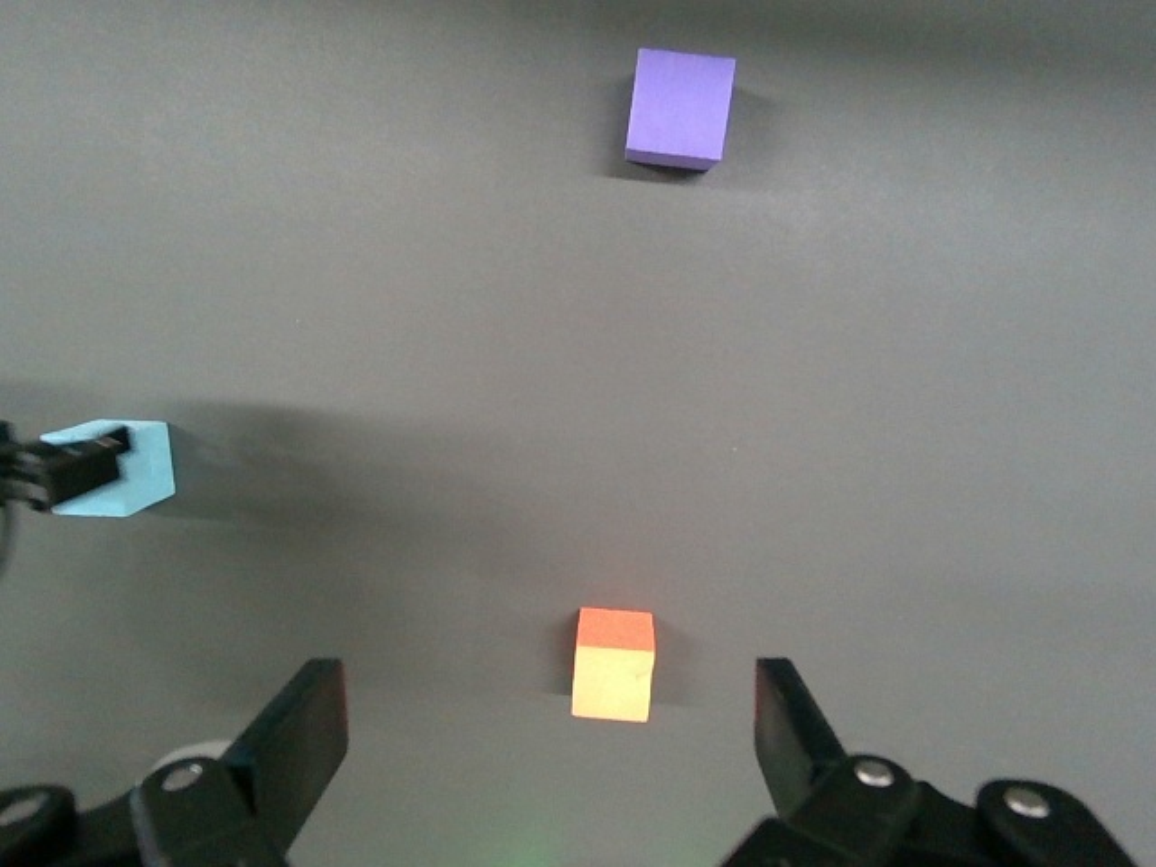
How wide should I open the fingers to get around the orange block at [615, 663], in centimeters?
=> 6.2
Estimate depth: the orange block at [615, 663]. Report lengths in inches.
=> 20.9
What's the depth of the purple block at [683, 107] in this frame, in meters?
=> 0.440
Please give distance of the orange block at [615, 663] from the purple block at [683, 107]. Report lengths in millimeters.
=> 394
